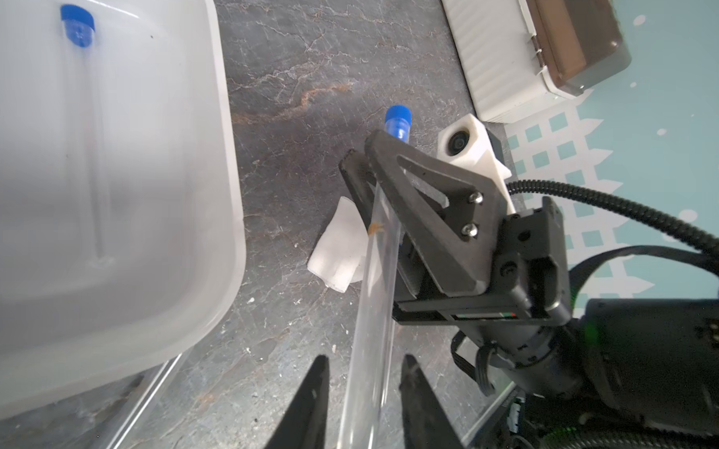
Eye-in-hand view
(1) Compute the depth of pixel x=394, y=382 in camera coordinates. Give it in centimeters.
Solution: 28.5 cm
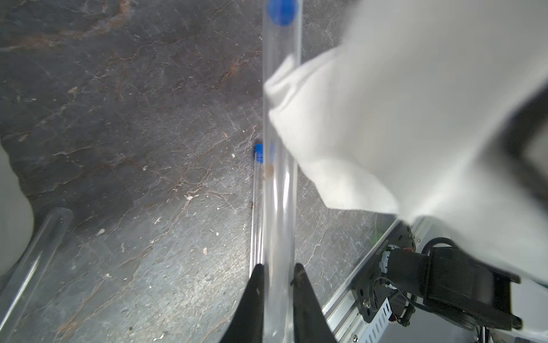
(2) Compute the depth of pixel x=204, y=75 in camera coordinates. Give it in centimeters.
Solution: 21.9 cm
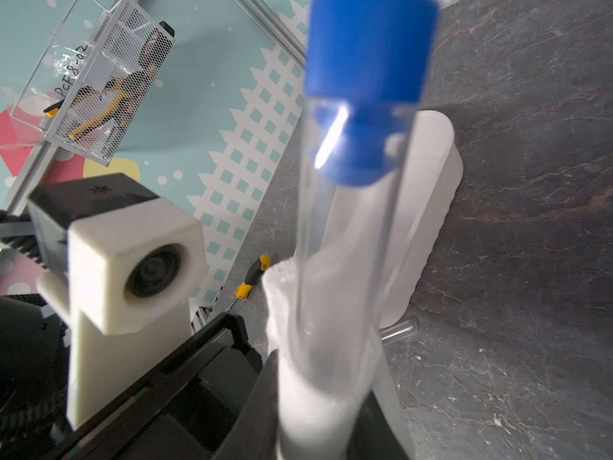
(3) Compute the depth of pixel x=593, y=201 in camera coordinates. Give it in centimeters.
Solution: 21.0 cm
